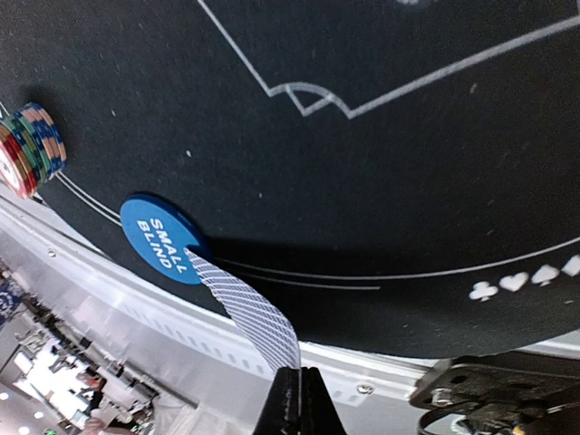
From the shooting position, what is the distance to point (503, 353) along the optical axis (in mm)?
100

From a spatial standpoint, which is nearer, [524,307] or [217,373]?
[524,307]

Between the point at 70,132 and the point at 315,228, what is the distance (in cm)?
11.3

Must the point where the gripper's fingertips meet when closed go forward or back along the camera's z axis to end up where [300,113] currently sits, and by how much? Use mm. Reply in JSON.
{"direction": "back", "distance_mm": 21}

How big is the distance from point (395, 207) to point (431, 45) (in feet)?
0.137

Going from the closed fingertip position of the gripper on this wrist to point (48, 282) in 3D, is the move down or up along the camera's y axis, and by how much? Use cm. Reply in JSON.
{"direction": "down", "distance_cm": 4.5}

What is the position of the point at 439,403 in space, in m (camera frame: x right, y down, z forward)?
(0.083, 0.107, 0.139)

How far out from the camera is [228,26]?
0.062 meters

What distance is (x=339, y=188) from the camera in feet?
0.265

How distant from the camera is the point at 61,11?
0.069 metres

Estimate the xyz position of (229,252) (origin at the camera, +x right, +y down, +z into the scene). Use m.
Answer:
(-0.025, 0.014, 0.116)

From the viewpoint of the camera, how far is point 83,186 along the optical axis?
129 millimetres

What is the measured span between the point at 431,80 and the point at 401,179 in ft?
0.085

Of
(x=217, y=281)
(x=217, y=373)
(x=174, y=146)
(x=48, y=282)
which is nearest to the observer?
(x=174, y=146)

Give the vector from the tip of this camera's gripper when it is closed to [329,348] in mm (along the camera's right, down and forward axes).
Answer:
(16, 12, 52)

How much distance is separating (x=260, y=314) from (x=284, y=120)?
0.215 ft

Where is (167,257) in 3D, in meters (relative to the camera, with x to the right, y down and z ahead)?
(-0.057, 0.019, 0.128)

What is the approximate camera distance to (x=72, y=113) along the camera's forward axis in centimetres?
9.9

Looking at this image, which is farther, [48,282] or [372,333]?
[48,282]

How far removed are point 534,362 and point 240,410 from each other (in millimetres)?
366

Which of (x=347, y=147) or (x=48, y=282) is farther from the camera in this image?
(x=48, y=282)

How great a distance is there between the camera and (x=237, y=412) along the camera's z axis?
375mm

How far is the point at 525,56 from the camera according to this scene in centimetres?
4.4

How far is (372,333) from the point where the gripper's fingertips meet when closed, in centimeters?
4.1

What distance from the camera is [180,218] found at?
0.110 metres

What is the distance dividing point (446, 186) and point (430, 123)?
0.017 m

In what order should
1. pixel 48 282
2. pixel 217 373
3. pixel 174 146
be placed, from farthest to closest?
pixel 48 282, pixel 217 373, pixel 174 146
